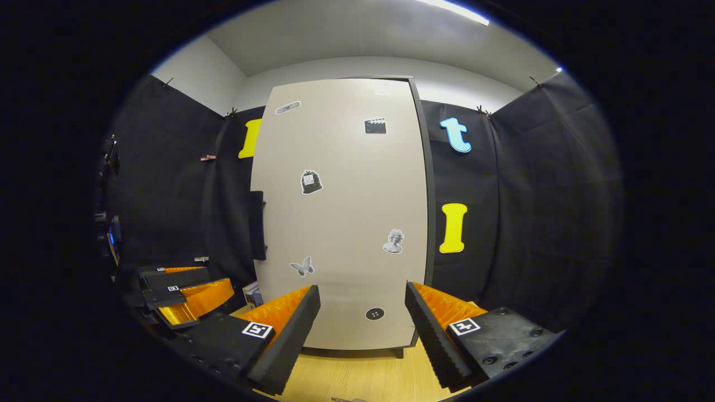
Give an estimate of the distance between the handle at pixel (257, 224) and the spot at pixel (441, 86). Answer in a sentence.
A string stretched from the handle at pixel (257, 224) to the spot at pixel (441, 86) would measure 57.0in.

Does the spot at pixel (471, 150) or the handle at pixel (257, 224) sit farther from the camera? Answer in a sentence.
Of the two, the spot at pixel (471, 150) and the handle at pixel (257, 224), the farther is the spot at pixel (471, 150).

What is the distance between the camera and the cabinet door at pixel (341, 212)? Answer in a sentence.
The cabinet door at pixel (341, 212) appears at a camera distance of 11.7in.

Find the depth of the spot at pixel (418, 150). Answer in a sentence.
The camera's distance to the spot at pixel (418, 150) comes out to 11.4in.

